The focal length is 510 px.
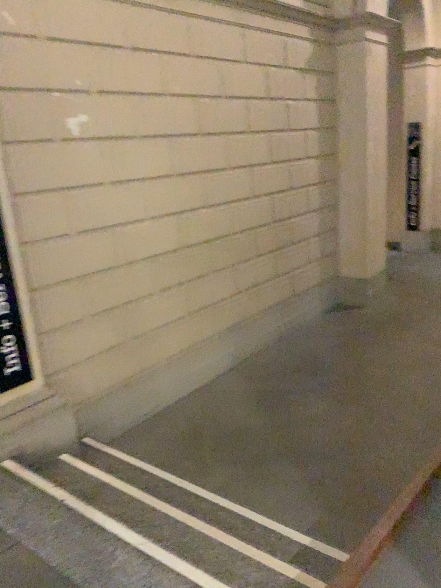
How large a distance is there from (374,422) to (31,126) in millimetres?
2888

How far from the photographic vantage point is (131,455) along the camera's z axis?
3.24 metres

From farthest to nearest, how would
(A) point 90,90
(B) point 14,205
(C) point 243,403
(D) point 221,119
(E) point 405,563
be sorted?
(D) point 221,119 > (C) point 243,403 > (A) point 90,90 > (B) point 14,205 > (E) point 405,563

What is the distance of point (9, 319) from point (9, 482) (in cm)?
85

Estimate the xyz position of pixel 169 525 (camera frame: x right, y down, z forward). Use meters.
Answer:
(-0.23, 1.05, 2.30)

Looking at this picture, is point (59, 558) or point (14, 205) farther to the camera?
point (14, 205)

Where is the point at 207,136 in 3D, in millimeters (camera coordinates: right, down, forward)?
(-106, -1294, 4148)

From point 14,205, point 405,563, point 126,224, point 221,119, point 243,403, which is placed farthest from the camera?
point 221,119

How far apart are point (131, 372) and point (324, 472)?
1.57 m

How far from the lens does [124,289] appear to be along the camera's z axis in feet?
11.9

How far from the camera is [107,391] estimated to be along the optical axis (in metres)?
3.61

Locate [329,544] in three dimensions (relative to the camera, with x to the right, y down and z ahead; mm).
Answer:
(496, 1141, 2326)

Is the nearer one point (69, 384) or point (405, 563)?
point (405, 563)

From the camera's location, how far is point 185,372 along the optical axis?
4.30 meters

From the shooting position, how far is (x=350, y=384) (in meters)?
4.05

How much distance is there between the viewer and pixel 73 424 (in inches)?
127

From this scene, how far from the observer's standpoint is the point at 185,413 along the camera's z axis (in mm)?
3840

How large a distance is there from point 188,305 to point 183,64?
188 cm

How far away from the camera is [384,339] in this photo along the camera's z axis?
16.0 feet

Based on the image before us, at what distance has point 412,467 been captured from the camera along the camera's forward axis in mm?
3007

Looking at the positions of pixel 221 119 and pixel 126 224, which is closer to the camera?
pixel 126 224

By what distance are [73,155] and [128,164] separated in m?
0.46

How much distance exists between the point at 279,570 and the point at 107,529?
72cm
